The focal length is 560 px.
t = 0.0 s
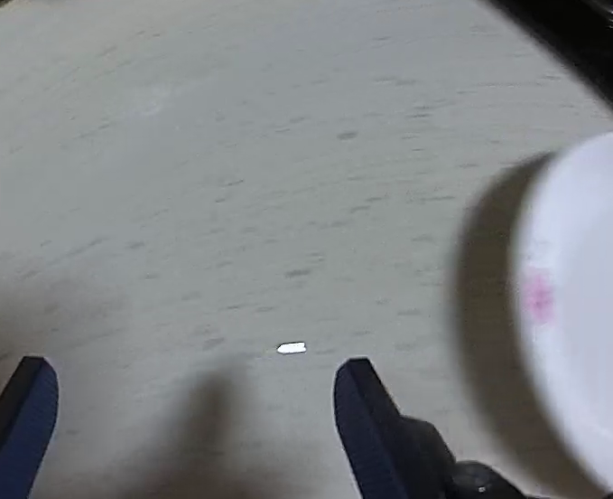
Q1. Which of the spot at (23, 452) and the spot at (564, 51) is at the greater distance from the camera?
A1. the spot at (564, 51)

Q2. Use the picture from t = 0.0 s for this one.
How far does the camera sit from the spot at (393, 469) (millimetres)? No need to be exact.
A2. ~85 millimeters

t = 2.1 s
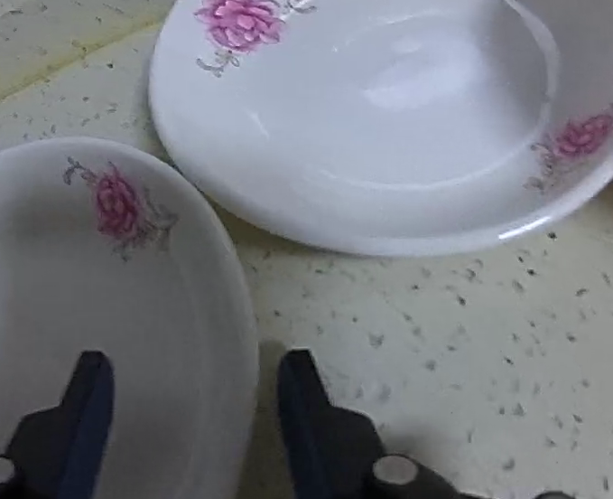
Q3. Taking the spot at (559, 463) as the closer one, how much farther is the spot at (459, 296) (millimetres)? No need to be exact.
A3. ~30 millimeters

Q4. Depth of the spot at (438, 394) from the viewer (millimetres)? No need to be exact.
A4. ~156 millimeters

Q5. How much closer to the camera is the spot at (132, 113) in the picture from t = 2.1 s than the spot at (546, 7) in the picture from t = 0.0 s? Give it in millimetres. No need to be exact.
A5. 63 millimeters

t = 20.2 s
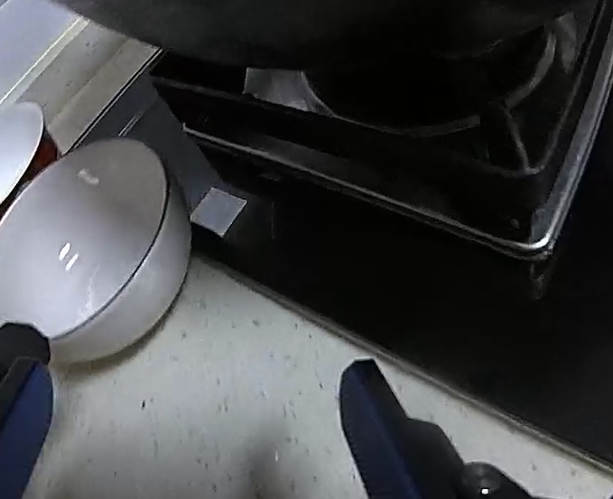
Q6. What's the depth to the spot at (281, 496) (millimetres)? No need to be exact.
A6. ~187 millimeters

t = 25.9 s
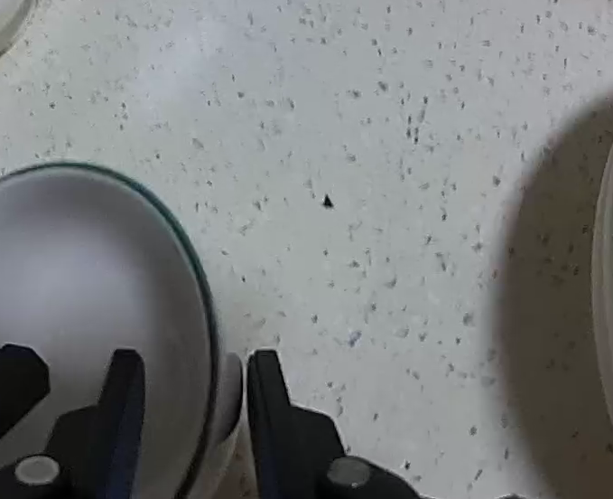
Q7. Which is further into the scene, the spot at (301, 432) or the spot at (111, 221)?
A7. the spot at (111, 221)

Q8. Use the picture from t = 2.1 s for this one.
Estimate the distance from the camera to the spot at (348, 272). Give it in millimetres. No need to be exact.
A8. ~180 millimeters

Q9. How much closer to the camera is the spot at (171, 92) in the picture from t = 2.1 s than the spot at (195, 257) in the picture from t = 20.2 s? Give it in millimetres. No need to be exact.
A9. 62 millimeters

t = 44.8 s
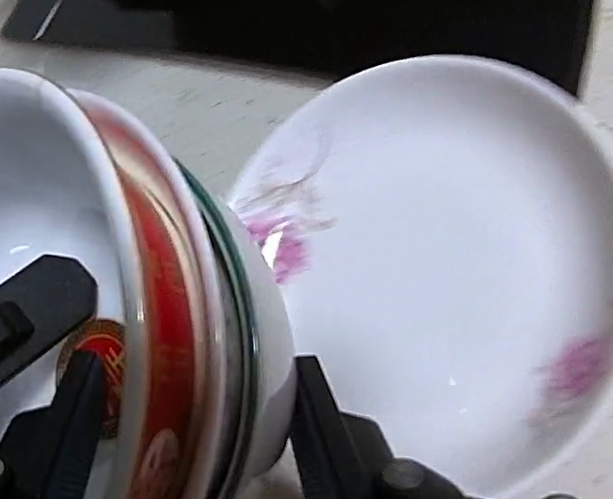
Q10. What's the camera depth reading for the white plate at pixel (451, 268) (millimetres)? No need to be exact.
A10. ~192 millimeters

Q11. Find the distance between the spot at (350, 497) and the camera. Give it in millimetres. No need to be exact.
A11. ~81 millimeters

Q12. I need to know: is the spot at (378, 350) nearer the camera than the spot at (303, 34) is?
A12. yep

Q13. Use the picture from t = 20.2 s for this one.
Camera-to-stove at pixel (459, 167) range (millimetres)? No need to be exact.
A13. ~177 millimeters

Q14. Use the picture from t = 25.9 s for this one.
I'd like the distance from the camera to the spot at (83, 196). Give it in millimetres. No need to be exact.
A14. ~144 millimeters

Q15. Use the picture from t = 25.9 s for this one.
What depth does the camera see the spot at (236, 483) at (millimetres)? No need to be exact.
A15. ~157 millimeters

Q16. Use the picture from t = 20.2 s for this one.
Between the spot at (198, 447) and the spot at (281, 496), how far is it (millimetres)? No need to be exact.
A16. ~42 millimeters

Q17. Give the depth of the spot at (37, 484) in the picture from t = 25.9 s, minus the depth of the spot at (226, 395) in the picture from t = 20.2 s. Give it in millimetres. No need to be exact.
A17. -149 millimeters

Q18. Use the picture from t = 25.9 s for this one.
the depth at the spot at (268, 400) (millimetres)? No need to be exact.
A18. ~103 millimeters

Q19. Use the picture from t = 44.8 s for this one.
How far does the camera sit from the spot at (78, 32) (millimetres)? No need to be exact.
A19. ~351 millimeters

